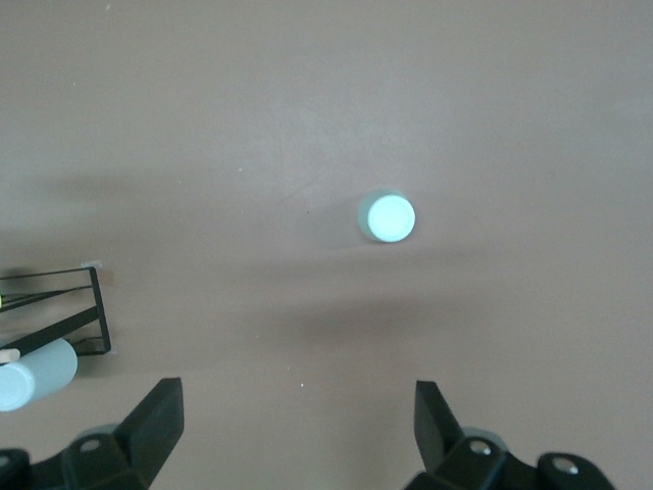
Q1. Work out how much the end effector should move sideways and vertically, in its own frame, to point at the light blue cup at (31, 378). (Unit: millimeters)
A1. 320 millimeters to the left, 118 millimeters down.

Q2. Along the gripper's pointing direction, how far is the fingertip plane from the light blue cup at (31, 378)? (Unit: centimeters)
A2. Around 26.4 centimeters.

